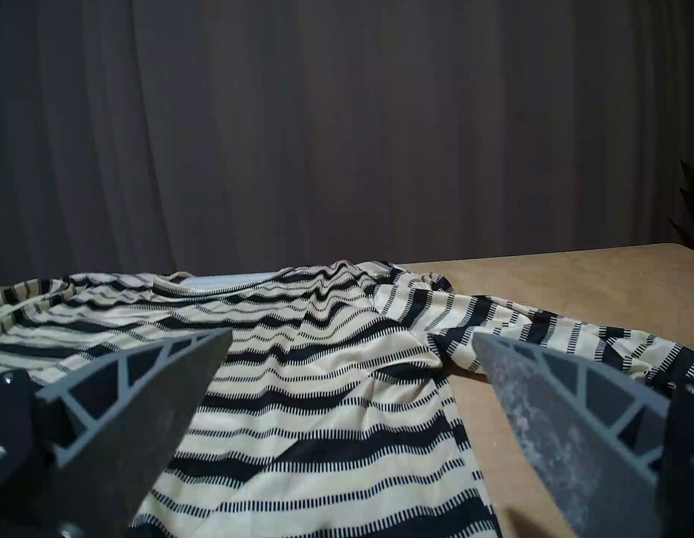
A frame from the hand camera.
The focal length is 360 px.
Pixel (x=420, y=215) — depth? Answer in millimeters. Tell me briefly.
The depth of pixel (x=420, y=215) is 1044 mm.
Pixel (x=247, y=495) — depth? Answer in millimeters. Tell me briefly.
The depth of pixel (x=247, y=495) is 173 mm.
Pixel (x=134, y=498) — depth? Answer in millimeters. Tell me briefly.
The depth of pixel (x=134, y=498) is 68 mm.
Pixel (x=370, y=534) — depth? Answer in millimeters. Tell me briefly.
The depth of pixel (x=370, y=534) is 153 mm.
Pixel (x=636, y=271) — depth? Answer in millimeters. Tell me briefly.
The depth of pixel (x=636, y=271) is 369 mm.
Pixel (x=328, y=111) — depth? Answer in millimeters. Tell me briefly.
The depth of pixel (x=328, y=111) is 958 mm.
